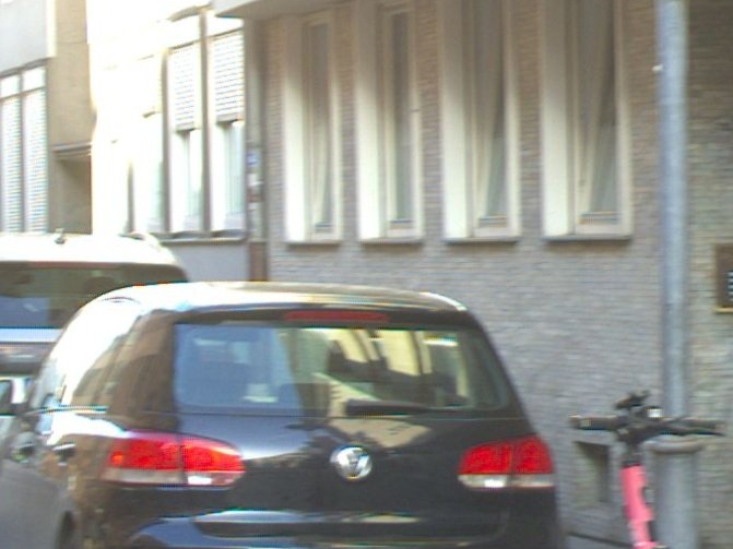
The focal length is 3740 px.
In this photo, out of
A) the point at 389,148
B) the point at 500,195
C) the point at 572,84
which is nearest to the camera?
the point at 572,84

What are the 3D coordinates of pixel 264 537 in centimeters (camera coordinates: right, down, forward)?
(-34, 88, 1257)

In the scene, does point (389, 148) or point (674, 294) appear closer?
point (674, 294)

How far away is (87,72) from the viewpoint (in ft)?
114

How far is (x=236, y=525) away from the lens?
1240cm

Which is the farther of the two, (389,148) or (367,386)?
(389,148)

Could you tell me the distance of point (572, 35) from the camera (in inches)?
785

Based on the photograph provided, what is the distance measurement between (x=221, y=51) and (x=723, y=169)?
11230mm

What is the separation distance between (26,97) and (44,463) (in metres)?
24.4

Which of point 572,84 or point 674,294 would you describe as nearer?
point 674,294

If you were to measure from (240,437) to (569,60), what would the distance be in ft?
25.3

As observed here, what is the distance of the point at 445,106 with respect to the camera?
76.3ft

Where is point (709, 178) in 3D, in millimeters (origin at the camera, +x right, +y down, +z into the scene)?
(1657, -459, 18023)

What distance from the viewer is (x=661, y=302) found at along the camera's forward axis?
18719mm

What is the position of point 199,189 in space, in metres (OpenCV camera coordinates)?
(-1.35, -0.68, 30.27)

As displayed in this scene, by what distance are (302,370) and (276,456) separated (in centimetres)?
32

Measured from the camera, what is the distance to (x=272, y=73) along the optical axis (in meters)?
26.7

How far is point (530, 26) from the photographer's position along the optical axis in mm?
21546

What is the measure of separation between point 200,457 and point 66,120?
78.0ft

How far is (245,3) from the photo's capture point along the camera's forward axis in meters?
27.6

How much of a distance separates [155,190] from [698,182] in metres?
14.3

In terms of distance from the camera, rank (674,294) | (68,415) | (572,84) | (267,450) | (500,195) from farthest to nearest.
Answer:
(500,195), (572,84), (674,294), (68,415), (267,450)

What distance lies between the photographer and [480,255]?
21.6 metres
